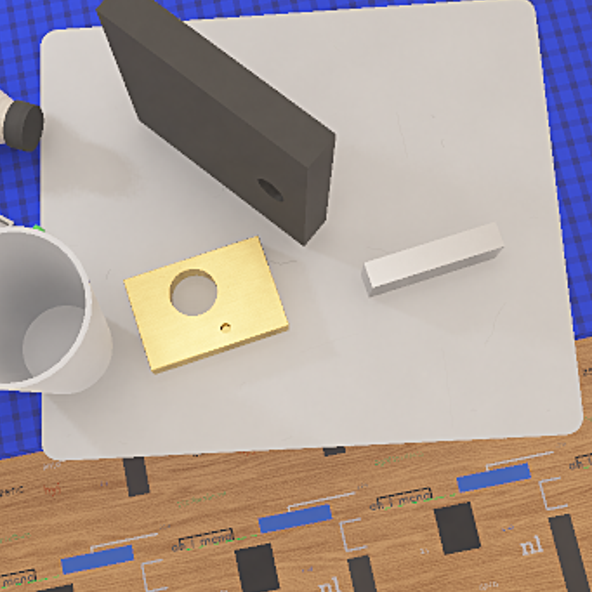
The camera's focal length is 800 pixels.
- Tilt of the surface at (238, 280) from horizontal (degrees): 0
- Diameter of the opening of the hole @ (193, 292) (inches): 1.2
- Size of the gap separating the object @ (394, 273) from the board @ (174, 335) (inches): 2.2
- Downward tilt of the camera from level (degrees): 75
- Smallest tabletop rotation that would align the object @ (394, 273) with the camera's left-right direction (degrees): 18
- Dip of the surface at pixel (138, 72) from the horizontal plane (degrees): 90
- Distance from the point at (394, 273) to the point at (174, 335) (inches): 5.5
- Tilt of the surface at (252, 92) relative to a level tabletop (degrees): 0
